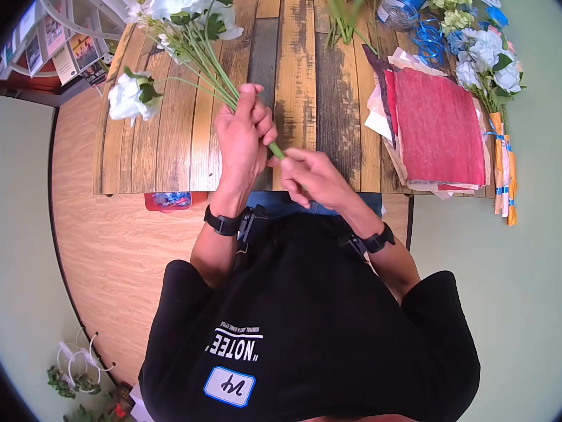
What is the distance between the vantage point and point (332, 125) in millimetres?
378

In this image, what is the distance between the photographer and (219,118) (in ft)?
0.853

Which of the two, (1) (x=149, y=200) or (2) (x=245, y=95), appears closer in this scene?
(2) (x=245, y=95)

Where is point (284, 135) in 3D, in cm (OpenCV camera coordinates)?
(0.5, -13.9, 38.4)

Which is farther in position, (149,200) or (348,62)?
(149,200)

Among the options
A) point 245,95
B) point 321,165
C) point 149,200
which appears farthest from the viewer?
point 149,200

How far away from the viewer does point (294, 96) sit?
0.374 meters

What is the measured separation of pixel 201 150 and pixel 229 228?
17.4cm

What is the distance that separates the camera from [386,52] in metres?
0.349

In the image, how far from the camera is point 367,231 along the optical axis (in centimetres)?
35.3

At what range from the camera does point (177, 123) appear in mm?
387

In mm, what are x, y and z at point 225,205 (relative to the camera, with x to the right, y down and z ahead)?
(-79, -8, 303)

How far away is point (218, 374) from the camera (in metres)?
0.159

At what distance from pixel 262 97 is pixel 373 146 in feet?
0.766

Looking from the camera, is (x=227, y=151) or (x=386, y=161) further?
(x=386, y=161)

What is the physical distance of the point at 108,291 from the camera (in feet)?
4.146

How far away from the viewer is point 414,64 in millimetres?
346

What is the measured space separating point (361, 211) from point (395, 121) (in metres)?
0.203

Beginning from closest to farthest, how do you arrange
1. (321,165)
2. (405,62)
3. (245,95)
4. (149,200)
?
(245,95), (321,165), (405,62), (149,200)

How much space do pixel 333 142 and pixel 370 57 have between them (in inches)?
8.93

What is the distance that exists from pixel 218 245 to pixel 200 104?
0.281 m

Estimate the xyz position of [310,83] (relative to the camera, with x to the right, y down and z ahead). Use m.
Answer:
(0.054, -0.249, 0.369)

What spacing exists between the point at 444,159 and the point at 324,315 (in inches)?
15.94
